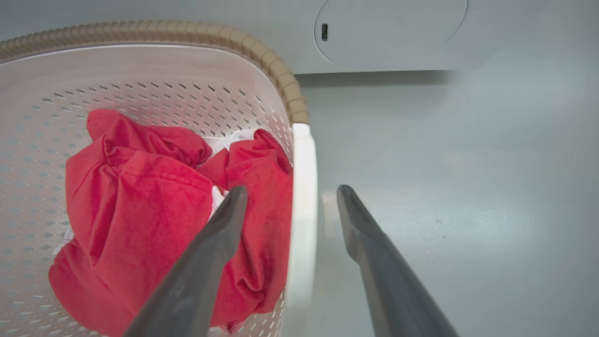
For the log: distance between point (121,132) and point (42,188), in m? 0.110 meters
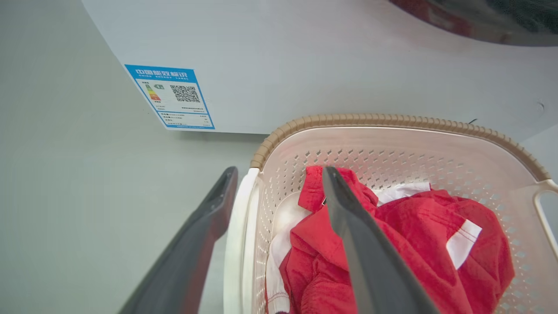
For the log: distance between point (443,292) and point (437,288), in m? 0.005 meters
